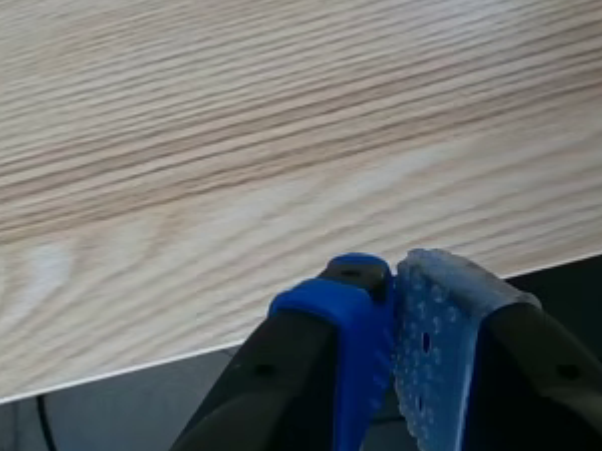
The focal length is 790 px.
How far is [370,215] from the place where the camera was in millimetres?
185

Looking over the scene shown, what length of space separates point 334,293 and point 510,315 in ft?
0.079

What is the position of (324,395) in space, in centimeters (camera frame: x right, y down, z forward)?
(0.3, 2.0, 9.3)

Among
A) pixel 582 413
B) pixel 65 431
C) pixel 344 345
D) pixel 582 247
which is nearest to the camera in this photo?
pixel 582 413

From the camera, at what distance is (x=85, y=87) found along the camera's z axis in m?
0.196

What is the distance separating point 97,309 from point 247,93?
0.063 metres

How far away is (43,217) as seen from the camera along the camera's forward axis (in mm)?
193

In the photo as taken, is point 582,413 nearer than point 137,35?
Yes

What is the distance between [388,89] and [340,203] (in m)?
0.029

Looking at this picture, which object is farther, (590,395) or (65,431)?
(65,431)

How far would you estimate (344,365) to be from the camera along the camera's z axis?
0.321ft

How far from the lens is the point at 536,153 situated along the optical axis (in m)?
0.183

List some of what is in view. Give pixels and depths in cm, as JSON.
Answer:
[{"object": "pale wood-grain worktop", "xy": [287, 19], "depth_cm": 19.2}]

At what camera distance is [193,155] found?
19.1 centimetres

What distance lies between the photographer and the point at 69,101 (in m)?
0.196

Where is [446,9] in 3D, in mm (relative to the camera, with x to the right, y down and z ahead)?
(35, -51, 188)

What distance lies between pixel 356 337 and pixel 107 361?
104 mm

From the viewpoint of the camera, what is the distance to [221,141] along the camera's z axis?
0.626 ft
